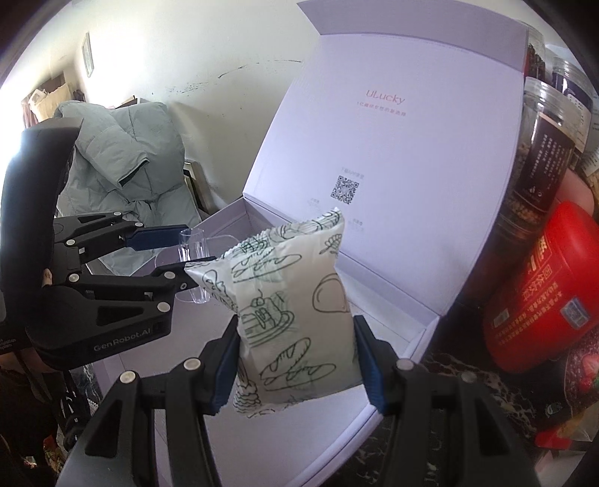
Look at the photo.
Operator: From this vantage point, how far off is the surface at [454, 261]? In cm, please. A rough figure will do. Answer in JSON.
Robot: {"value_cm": 13}
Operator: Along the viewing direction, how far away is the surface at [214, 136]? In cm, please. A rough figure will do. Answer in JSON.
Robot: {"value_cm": 54}
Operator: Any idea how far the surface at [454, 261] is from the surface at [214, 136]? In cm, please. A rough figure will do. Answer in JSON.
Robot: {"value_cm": 63}
